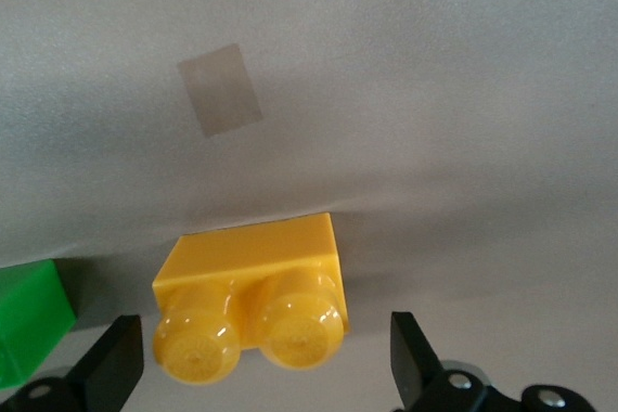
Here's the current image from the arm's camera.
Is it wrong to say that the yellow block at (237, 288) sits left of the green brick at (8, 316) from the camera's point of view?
yes

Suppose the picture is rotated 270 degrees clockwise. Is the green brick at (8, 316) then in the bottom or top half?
bottom

